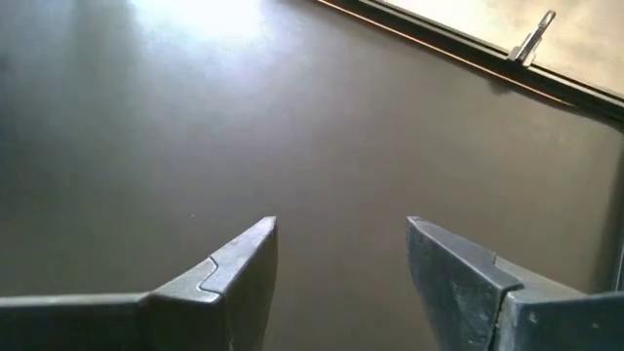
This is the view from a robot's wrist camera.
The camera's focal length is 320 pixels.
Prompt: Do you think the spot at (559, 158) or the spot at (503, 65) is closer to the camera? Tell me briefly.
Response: The spot at (559, 158) is closer to the camera.

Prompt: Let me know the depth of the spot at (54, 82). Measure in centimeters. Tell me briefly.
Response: Close to 34.6 cm.

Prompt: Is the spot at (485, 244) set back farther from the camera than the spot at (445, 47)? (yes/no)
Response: No.

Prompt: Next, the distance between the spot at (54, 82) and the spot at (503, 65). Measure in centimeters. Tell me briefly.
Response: Around 51.1 cm.

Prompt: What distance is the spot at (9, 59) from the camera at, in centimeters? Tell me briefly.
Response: Roughly 36.3 cm.

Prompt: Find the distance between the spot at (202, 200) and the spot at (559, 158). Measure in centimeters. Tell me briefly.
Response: About 34.2 cm, straight-line.

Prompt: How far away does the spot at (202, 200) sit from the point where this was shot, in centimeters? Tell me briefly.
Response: Its depth is about 27.5 cm.

